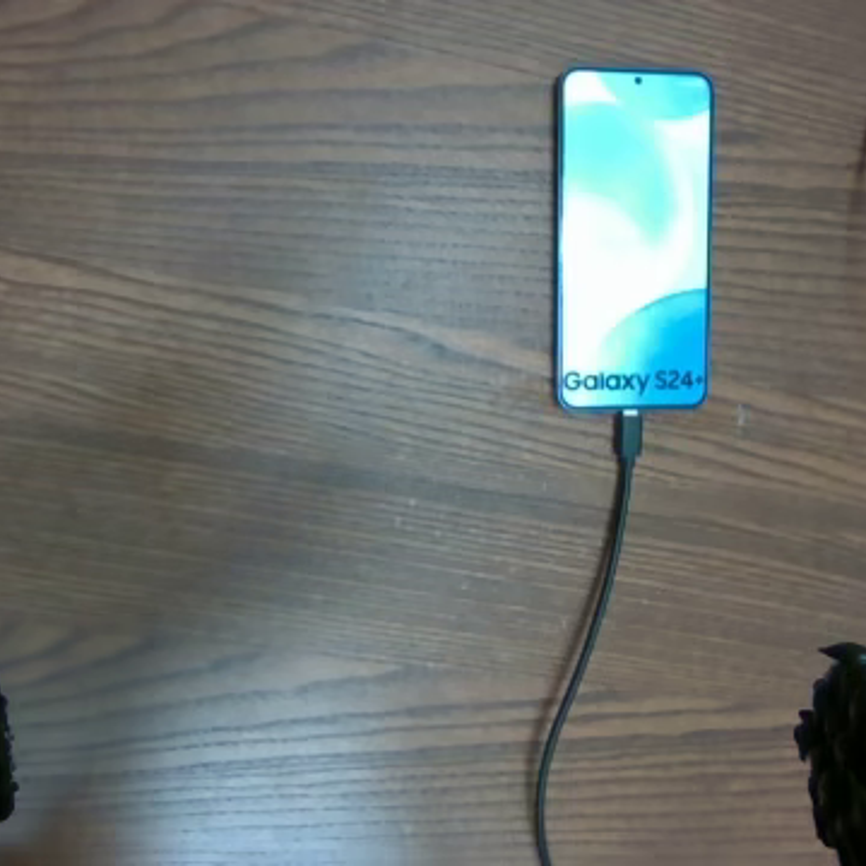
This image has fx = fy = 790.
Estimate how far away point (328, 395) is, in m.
0.361
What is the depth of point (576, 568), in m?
0.385
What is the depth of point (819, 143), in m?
0.384
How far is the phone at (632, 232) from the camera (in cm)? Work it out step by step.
Actual size: about 15.6 cm
Endpoints: (629, 408), (636, 72)
Size in pixels = sqrt((636 - 629)^2 + (408 - 72)^2) = 336 px
Depth = focal length * actual size / size in pixels = 790 * 15.6 / 336 = 36.7 cm
